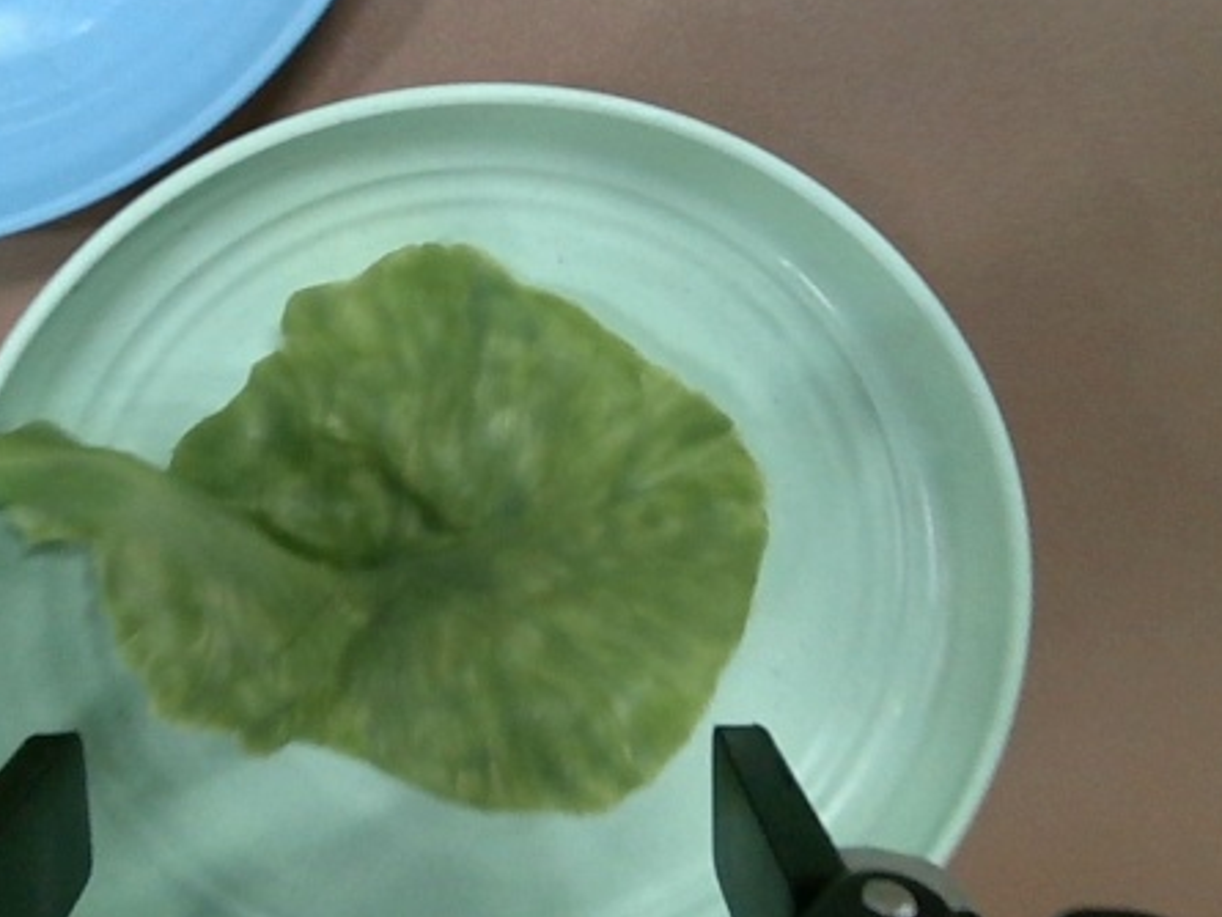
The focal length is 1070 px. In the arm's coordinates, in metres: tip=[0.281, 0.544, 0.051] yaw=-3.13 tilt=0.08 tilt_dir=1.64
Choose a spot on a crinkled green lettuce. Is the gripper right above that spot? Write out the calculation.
Crinkled green lettuce: pixel (457, 544)
Going straight down, the gripper lands at: (413, 625)
Error right in the image ≈ 0.009 m
Error up in the image ≈ 0.015 m
Image right, in the arm's axes = (cos(yaw), sin(yaw)) = (cos(-3.13), sin(-3.13)) = (-1.000, -0.012)
Image up, in the arm's axes = (-sin(yaw), cos(yaw)) = (0.012, -1.000)
Move = error right × image right + error up × image up = 0.009 × (-1.000, -0.012) + 0.015 × (0.012, -1.000) = (-0.009, -0.015) m
Target = tip + move = (0.281, 0.544) + (-0.009, -0.015) = (0.272, 0.529) m
Distance to move = √((-0.009)² + (-0.015)²) = 0.017 m
Lined up (within 0.02 m)? 0.017 < 0.02, so yes
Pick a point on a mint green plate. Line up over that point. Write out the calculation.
Mint green plate: pixel (286, 879)
Going straight down, the gripper lands at: (413, 625)
Error right in the image ≈ -0.027 m
Error up in the image ≈ -0.058 m
Image right, in the arm's axes = (cos(yaw), sin(yaw)) = (cos(-3.13), sin(-3.13)) = (-1.000, -0.012)
Image up, in the arm's axes = (-sin(yaw), cos(yaw)) = (0.012, -1.000)
Move = error right × image right + error up × image up = -0.027 × (-1.000, -0.012) + (-0.058) × (0.012, -1.000) = (0.026, 0.058) m
Target = tip + move = (0.281, 0.544) + (0.026, 0.058) = (0.307, 0.602) m
Distance to move = √(0.026² + 0.058²) = 0.064 m
Lined up before the move (within 0.02 m)? 0.064 ≥ 0.02, so no
